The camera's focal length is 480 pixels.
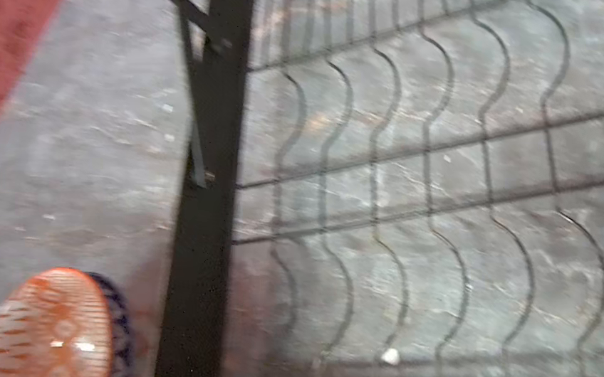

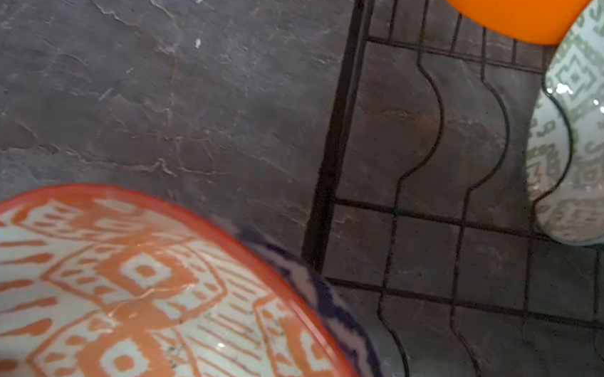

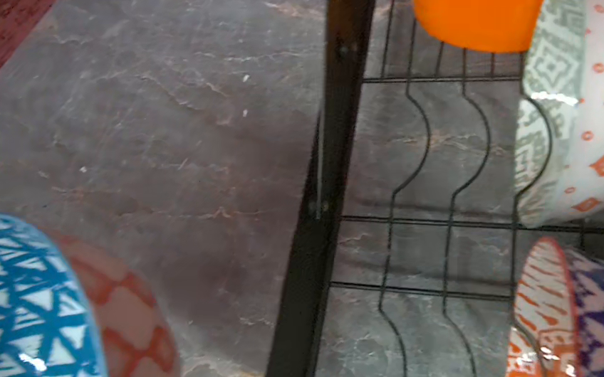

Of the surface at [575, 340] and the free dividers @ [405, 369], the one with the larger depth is the free dividers @ [405, 369].
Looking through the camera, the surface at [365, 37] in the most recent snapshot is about 316mm away.
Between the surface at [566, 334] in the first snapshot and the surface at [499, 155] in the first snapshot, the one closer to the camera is the surface at [566, 334] in the first snapshot.
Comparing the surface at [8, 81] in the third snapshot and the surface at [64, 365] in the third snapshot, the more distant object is the surface at [8, 81] in the third snapshot.
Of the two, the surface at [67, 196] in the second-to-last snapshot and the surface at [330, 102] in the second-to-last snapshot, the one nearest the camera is the surface at [67, 196] in the second-to-last snapshot.
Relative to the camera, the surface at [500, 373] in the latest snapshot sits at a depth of 246mm.
